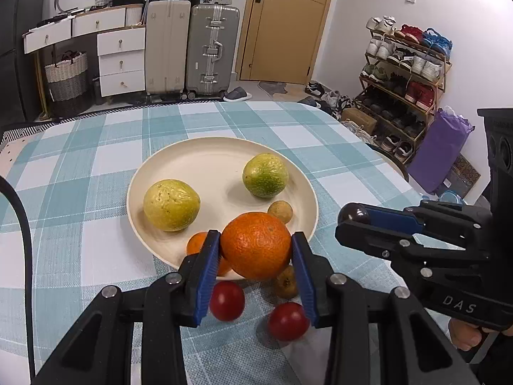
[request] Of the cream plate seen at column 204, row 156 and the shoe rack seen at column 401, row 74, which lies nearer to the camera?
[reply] the cream plate
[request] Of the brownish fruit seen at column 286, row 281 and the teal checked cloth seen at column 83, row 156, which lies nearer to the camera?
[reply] the brownish fruit
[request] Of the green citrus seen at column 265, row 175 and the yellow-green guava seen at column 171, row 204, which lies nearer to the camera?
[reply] the yellow-green guava
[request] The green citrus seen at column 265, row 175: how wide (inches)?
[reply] approximately 2.2 in
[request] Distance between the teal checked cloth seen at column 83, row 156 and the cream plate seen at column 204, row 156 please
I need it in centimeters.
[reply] approximately 21.9 cm
